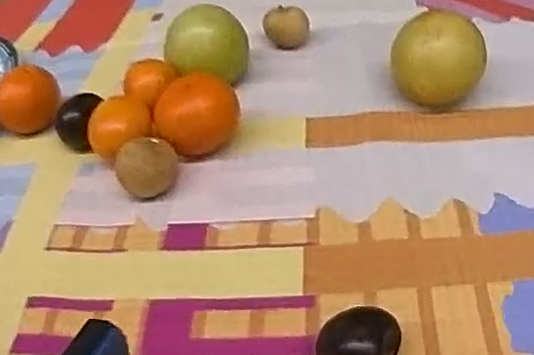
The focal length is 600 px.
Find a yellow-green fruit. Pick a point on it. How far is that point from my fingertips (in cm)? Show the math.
Where the fingertips would meet: at (346, 322), depth ≈ 12.9 cm
Yellow-green fruit: at (437, 54), depth ≈ 28.5 cm
Forward = object depth - fingertip depth = 28.5 - 12.9 = 15.6 cm
Right of the fingertips ≈ 4.5 cm
Down from the fingertips ≈ -8.6 cm
Total distance = √(forward² + right² + down²) = √(15.6² + 4.5² + (-8.6)²) = 18.4 cm
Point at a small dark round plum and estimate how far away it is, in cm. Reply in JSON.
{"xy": [356, 344], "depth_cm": 17.9}
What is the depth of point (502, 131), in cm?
29.3
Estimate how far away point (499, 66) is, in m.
0.341
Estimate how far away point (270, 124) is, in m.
0.303
